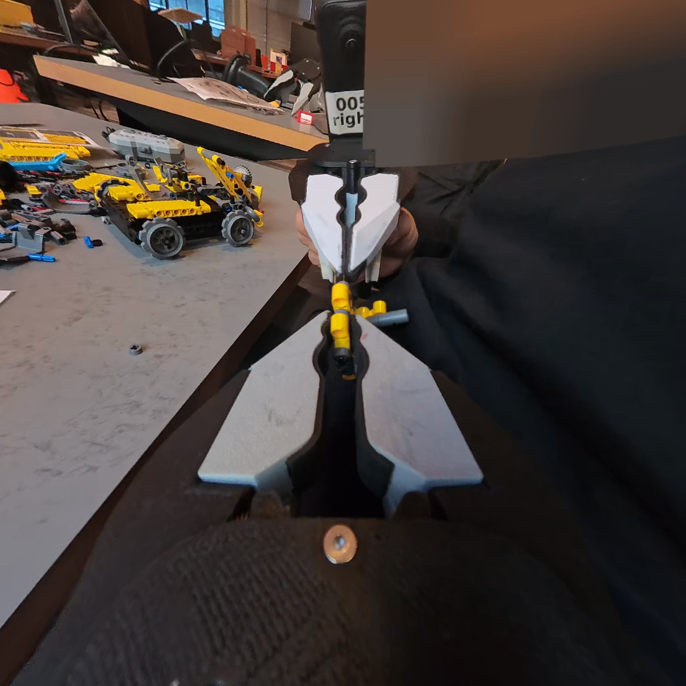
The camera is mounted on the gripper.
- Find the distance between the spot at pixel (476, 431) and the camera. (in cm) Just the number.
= 7.5
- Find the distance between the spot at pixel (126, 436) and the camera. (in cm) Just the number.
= 15.6
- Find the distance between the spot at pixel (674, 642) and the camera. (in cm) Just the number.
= 7.8
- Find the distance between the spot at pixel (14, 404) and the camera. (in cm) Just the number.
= 15.7
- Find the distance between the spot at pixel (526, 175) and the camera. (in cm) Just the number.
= 18.0
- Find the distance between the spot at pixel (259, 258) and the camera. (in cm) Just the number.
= 33.1
